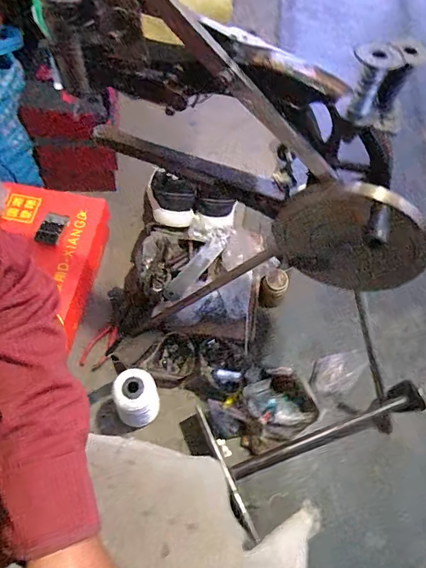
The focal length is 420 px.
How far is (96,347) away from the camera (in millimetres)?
807

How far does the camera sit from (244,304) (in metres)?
0.792

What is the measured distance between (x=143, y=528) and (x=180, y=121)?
3.196 feet

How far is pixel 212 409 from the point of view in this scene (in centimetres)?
76.3

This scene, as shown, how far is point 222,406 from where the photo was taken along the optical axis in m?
0.762

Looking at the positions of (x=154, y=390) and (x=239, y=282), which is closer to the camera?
(x=154, y=390)

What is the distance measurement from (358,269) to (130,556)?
0.367 metres

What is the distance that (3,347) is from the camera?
305 mm

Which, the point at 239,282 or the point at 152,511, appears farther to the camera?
the point at 239,282

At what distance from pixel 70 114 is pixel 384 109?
0.624 meters

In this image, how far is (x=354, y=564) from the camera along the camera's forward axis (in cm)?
72.5

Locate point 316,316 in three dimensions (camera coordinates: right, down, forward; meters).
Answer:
(0.214, 0.066, 0.880)

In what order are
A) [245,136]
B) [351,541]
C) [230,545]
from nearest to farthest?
[230,545]
[351,541]
[245,136]

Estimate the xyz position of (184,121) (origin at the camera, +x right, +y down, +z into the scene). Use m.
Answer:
(-0.073, -0.422, 1.096)

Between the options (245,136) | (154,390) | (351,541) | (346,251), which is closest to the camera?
(346,251)

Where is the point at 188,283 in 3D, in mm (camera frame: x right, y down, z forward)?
(-45, -1, 782)

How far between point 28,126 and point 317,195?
0.609m

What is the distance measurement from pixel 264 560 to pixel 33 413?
0.762 feet

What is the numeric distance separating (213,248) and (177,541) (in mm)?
540

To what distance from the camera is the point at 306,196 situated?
0.454m

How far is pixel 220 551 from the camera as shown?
350 mm

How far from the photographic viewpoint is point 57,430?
0.990 ft

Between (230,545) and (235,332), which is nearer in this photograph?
(230,545)
